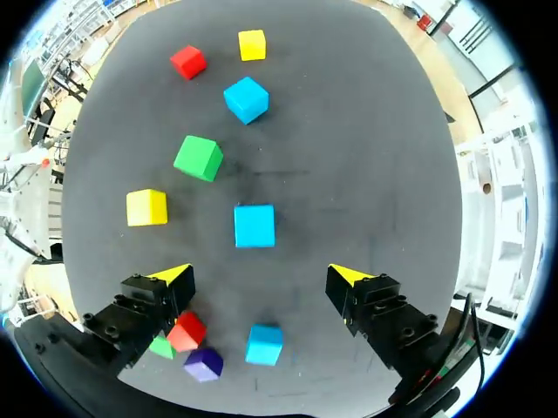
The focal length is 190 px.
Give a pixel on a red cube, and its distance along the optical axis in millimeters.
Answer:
(185, 331), 128 millimeters

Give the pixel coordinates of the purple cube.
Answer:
(203, 364)

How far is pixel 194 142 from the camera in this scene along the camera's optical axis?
0.460 feet

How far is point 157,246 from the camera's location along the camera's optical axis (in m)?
0.16

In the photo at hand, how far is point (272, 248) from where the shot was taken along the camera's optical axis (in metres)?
0.16

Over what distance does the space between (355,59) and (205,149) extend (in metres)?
0.24

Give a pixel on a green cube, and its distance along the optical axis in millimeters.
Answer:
[198, 158], 139 millimeters

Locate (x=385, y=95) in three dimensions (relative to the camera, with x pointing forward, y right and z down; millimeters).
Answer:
(178, 160, -145)

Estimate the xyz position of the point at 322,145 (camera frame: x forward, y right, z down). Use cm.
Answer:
(17.1, 5.5, -5.7)

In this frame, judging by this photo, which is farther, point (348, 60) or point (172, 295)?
point (348, 60)

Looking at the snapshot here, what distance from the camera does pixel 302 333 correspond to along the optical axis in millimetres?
158

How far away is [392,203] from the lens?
0.552ft

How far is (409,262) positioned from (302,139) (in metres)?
0.19

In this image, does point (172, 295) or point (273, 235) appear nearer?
point (172, 295)

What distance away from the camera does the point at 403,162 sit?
172mm

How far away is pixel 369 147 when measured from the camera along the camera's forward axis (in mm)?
172

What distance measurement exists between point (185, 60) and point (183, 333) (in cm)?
28.9

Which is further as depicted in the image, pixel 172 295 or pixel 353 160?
pixel 353 160

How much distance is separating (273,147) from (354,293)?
142mm

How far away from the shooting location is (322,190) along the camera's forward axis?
0.552 feet
